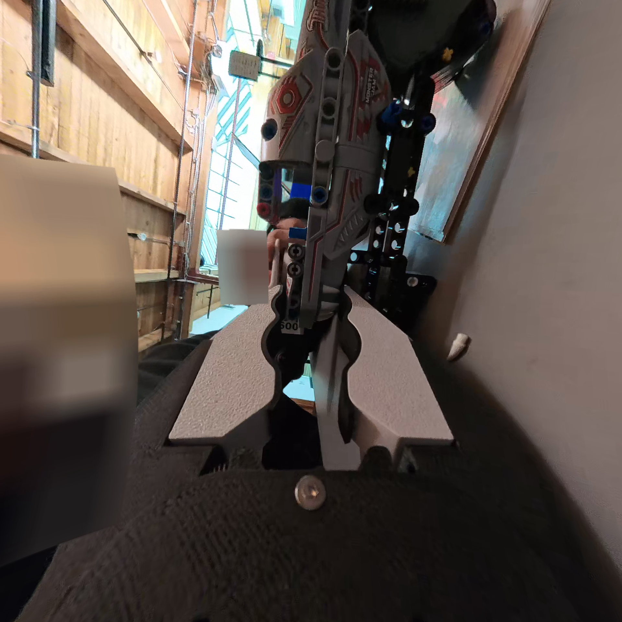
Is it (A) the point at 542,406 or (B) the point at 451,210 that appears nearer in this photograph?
(A) the point at 542,406

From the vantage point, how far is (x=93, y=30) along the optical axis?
255.8 cm

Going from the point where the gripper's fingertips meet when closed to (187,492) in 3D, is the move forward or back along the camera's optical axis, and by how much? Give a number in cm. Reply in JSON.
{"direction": "back", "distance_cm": 10.3}

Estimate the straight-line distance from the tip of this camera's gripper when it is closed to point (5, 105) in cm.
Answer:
372.4

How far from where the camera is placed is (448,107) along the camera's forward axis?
144mm

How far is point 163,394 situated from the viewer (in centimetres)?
7.3

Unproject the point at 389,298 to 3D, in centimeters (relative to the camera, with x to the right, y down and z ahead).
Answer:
(4.1, -0.6, 13.5)

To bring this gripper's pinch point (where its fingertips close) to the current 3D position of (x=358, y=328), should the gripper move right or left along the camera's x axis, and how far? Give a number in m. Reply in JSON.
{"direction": "right", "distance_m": 0.018}

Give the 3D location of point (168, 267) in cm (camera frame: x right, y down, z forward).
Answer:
(-259.1, -79.1, 473.8)

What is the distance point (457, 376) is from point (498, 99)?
110mm

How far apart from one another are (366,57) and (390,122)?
0.024m

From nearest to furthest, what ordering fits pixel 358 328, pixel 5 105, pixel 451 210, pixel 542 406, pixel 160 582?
pixel 160 582 < pixel 542 406 < pixel 358 328 < pixel 451 210 < pixel 5 105

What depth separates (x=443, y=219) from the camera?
129mm

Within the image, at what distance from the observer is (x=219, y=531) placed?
0.045 metres

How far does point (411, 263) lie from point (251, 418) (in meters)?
0.131

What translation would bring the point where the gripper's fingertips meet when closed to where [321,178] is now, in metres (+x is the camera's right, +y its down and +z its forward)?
(0.004, -0.041, -0.045)

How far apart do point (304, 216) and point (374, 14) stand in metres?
0.080

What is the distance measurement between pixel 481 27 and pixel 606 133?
81mm

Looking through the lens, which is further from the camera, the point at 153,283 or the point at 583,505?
the point at 153,283

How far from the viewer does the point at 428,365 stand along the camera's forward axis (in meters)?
0.083

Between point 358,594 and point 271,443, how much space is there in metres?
0.313

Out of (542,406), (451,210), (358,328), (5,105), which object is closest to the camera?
(542,406)

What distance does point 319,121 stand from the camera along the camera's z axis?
10.2cm

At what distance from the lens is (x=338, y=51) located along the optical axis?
0.096 meters

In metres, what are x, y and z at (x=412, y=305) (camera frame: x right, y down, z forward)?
(0.053, -0.003, 0.137)

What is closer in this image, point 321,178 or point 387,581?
point 387,581

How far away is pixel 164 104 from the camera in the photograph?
427.5 centimetres
